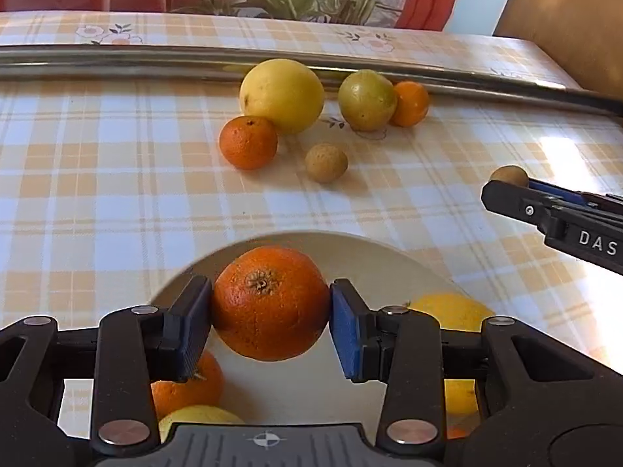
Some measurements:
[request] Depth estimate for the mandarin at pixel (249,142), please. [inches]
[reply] 12.2 inches
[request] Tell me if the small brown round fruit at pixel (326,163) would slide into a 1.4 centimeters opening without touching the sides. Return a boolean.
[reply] false
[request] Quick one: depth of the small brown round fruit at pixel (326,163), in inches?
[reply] 12.5 inches
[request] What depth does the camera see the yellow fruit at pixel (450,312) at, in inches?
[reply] 8.0 inches
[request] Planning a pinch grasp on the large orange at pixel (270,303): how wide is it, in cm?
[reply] 3.2 centimeters
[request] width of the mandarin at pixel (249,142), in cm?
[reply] 3.9 centimeters
